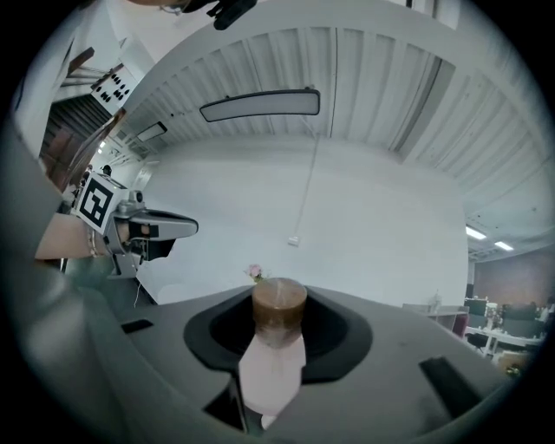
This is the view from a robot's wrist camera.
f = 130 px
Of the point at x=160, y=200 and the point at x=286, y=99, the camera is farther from the point at x=160, y=200.
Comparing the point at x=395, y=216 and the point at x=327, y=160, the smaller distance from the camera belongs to the point at x=395, y=216.
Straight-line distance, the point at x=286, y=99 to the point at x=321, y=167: 0.7 meters.
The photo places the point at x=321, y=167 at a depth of 1.3 meters.
